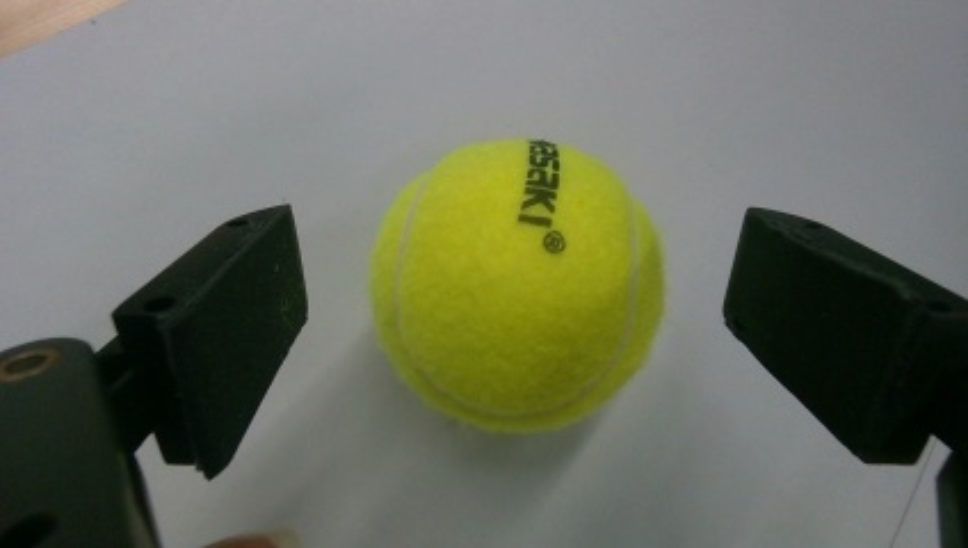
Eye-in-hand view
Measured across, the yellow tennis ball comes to 0.061 m.
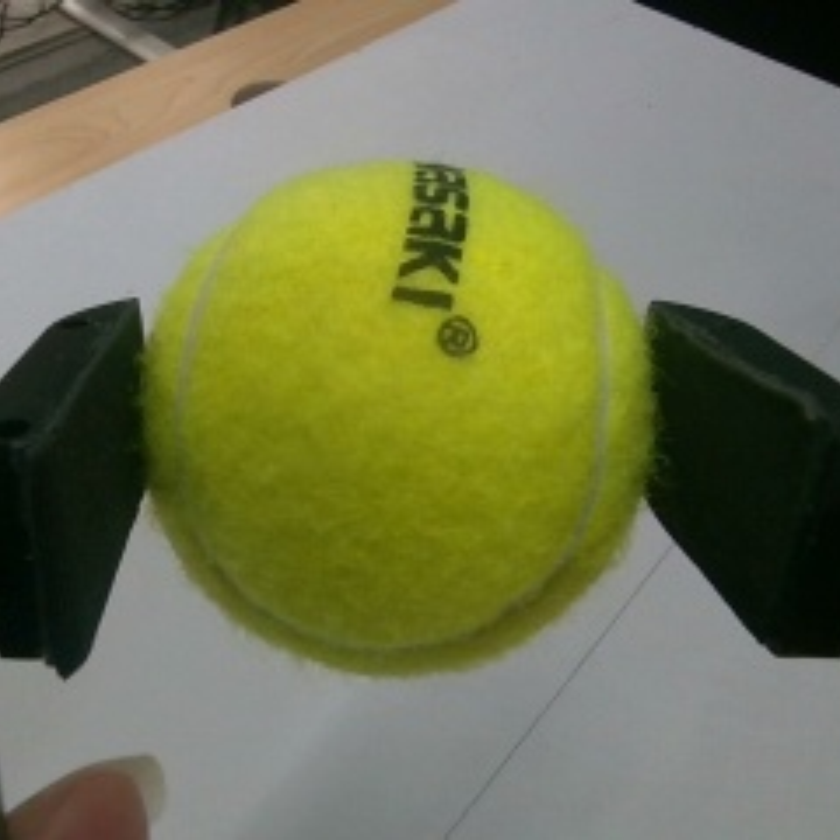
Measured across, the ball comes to 0.066 m.
